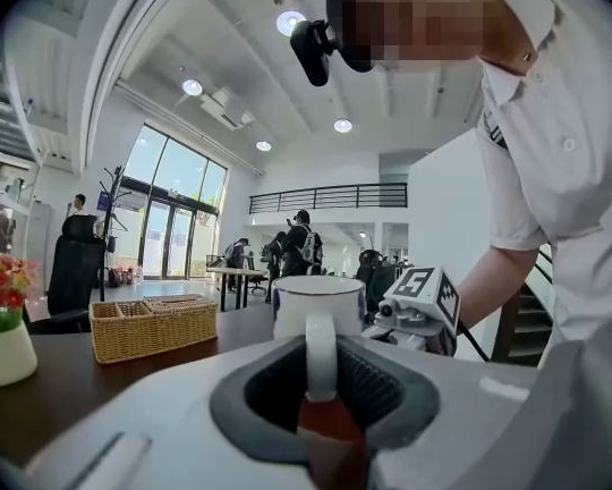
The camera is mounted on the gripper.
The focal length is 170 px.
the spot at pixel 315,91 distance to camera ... 2.46 meters
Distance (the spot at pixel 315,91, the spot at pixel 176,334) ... 3.67 meters
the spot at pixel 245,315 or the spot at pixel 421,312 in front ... the spot at pixel 421,312
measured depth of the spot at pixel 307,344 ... 0.09 meters
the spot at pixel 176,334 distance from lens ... 0.31 meters
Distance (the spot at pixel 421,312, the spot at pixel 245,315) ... 0.62 meters
